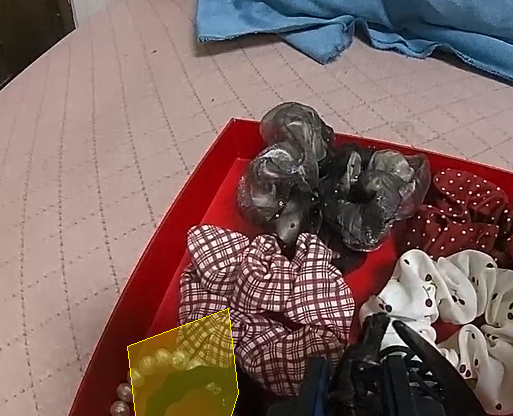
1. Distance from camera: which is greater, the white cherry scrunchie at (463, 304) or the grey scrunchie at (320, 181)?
The grey scrunchie.
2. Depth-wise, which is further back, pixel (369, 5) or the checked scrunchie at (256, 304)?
Pixel (369, 5).
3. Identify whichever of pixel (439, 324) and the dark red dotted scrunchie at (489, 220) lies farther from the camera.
The dark red dotted scrunchie at (489, 220).
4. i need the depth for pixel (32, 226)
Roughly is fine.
27 centimeters.
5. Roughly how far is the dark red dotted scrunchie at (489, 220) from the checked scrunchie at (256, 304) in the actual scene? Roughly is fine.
15 centimeters.
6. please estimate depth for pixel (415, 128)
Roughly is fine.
32 centimeters.
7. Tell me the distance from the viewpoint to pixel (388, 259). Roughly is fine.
21 centimeters.
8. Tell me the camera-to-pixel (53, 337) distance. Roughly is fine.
20 centimeters.
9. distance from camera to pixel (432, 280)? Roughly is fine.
17 centimeters.
